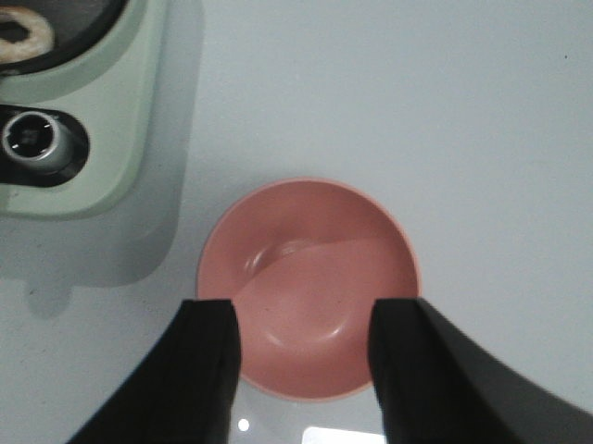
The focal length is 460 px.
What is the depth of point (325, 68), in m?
0.37
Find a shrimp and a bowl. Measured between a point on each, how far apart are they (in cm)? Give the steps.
Shrimp: pixel (38, 43), depth ≈ 29.3 cm
Bowl: pixel (303, 254), depth ≈ 31.6 cm
Offset in the image plane ≈ 21.8 cm
Depth offset = 31.6 - 29.3 = 2.3 cm
Distance = sqrt(offset in the image plane^2 + depth offset^2) = sqrt(21.8^2 + 2.3^2) = 21.9 cm
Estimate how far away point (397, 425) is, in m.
0.08
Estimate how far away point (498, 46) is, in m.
0.38
